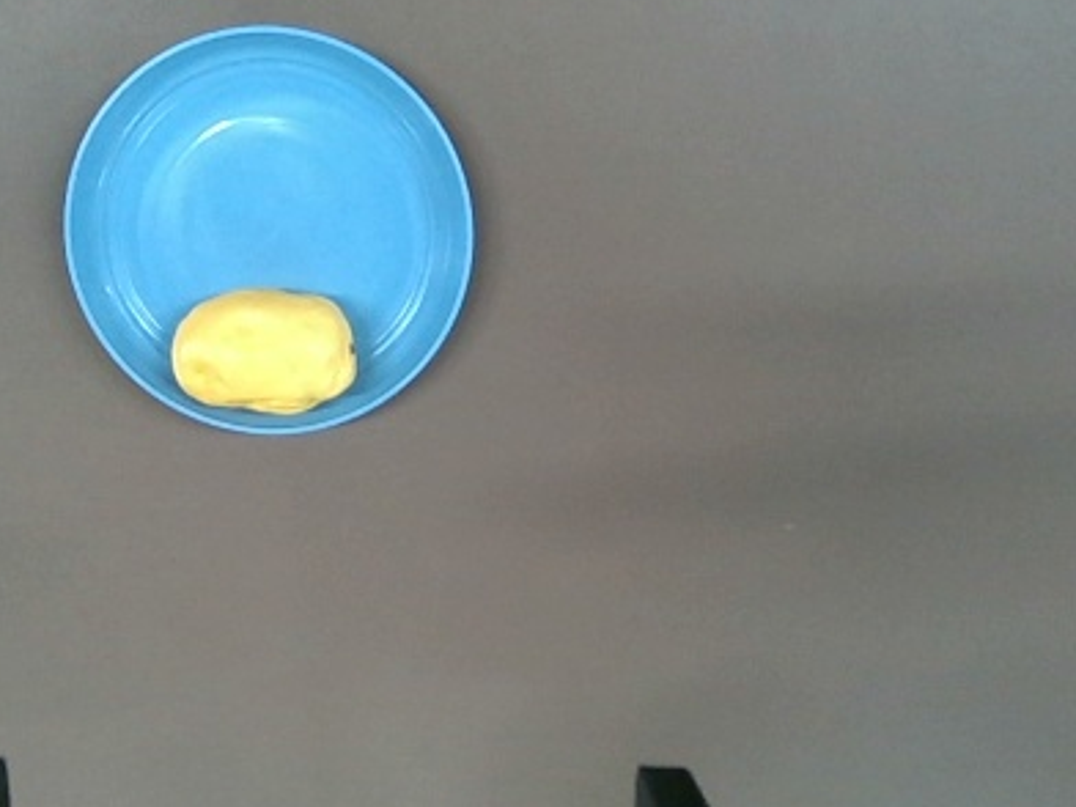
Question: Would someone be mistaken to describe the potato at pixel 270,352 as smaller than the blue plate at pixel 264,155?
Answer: no

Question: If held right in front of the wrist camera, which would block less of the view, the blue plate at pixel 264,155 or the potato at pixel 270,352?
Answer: the potato

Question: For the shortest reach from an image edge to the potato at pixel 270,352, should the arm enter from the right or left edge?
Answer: left

